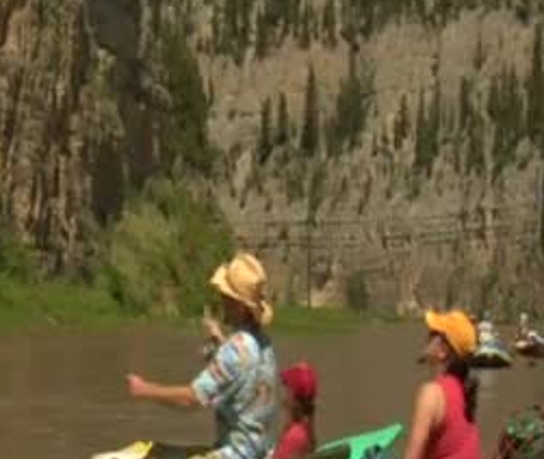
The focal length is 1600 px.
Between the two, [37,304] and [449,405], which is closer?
[449,405]

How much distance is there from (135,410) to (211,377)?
37.3 ft

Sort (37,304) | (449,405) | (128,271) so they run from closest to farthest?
1. (449,405)
2. (37,304)
3. (128,271)

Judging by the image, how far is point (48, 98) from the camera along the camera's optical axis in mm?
47906

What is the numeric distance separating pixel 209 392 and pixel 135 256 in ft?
138

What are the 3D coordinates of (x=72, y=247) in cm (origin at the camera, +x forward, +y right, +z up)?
(4996, -626, -58)

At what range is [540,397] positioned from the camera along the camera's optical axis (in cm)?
2326

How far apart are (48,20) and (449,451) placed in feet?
140

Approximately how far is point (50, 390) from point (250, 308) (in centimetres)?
1372

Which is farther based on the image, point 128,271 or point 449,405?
point 128,271

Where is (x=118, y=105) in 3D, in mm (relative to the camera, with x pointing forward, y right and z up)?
(56188, -5399, 4356)

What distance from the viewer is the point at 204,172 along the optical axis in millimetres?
68643

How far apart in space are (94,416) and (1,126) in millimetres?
28113

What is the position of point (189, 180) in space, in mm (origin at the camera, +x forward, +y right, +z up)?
(65524, -3377, 1987)

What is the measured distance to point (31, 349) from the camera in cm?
2923

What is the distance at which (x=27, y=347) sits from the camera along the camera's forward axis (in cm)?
2980

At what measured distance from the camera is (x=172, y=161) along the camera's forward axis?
63423mm

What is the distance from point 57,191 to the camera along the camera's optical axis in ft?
161

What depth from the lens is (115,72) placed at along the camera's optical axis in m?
55.9

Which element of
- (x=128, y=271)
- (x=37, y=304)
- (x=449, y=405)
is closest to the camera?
(x=449, y=405)

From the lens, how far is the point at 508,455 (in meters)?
6.09

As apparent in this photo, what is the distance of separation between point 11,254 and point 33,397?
22.7 m
